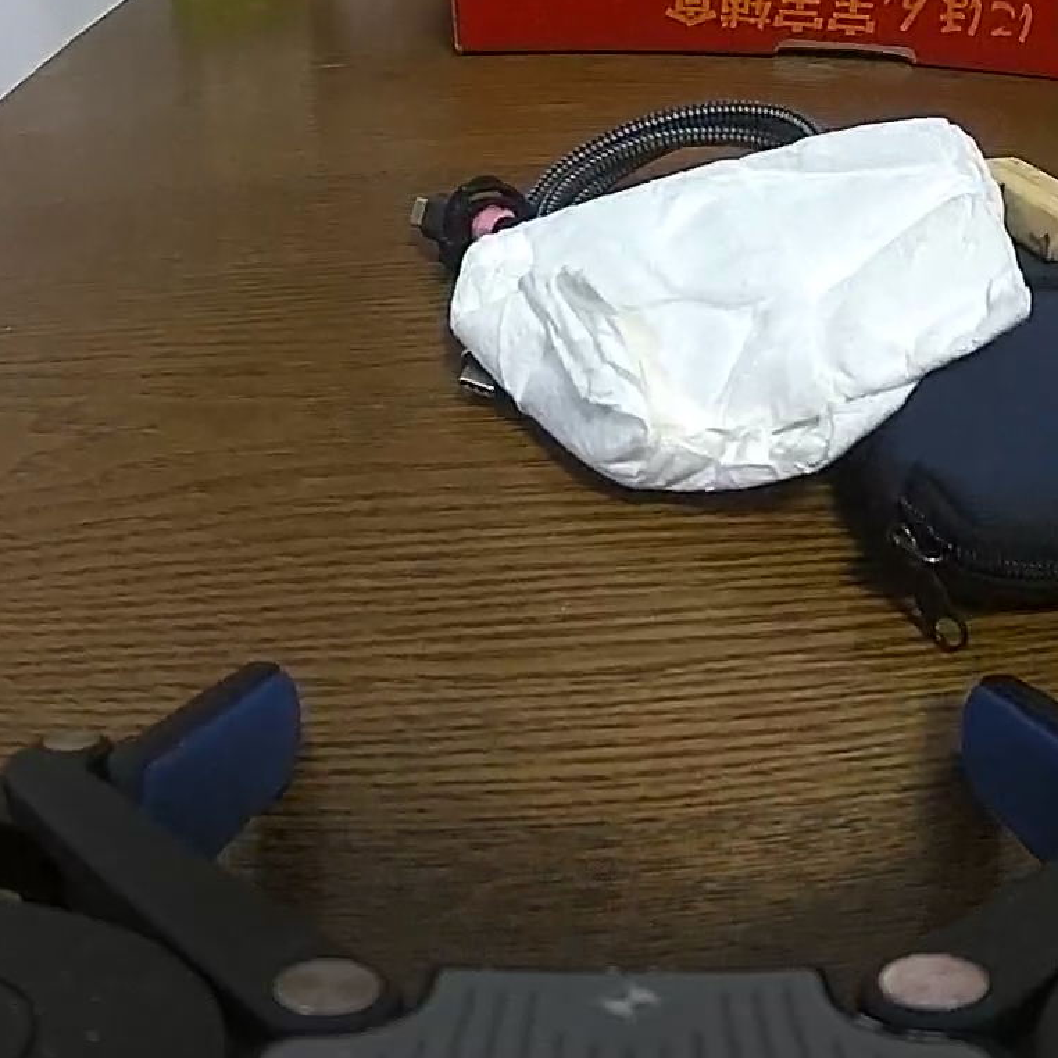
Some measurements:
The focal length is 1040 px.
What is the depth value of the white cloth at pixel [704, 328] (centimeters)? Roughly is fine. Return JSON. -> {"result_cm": 19}
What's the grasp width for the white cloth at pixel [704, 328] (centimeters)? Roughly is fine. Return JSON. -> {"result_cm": 10}
